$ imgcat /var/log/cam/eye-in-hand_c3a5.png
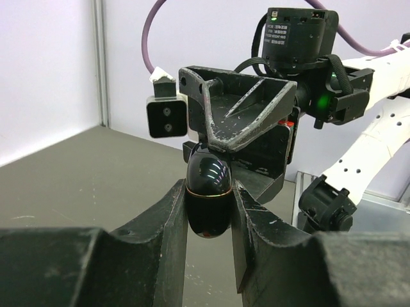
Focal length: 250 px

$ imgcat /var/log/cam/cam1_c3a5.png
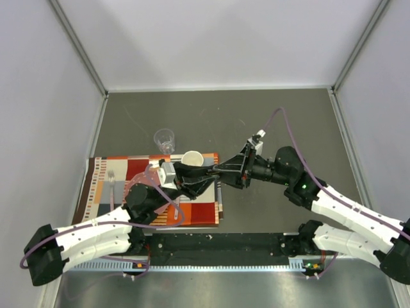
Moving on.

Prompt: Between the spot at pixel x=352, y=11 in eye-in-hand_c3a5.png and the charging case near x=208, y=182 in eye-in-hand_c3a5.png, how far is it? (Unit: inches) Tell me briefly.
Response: Around 26.6 inches, point to point.

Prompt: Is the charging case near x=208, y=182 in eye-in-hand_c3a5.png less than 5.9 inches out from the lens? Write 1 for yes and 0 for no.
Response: 1

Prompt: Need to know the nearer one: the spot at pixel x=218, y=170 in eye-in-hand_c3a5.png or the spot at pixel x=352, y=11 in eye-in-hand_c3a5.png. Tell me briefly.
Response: That's the spot at pixel x=218, y=170 in eye-in-hand_c3a5.png.

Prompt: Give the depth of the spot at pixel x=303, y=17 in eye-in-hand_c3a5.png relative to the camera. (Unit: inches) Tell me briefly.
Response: 8.6 inches, roughly.

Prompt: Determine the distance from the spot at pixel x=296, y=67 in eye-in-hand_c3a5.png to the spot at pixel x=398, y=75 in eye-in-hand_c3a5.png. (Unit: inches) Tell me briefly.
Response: roughly 7.4 inches

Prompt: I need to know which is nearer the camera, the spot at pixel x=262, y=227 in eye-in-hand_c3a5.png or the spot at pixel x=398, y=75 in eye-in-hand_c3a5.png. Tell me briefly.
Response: The spot at pixel x=262, y=227 in eye-in-hand_c3a5.png is closer to the camera.

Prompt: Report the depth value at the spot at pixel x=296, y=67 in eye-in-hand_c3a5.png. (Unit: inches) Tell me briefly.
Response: 9.2 inches or so.

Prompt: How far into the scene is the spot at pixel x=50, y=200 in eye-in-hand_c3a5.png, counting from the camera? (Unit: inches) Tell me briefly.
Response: Close to 21.2 inches.

